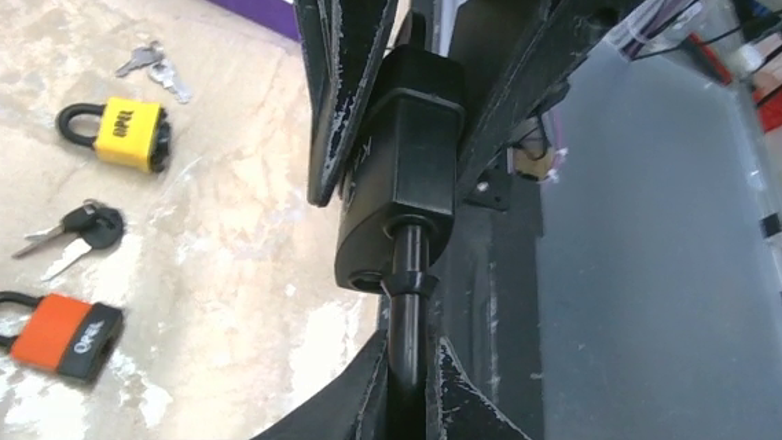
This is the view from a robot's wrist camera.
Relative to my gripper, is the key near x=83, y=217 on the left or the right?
Left.
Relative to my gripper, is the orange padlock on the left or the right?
Left.
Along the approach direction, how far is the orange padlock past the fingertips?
About 87 mm.
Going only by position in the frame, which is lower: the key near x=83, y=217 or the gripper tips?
The gripper tips.
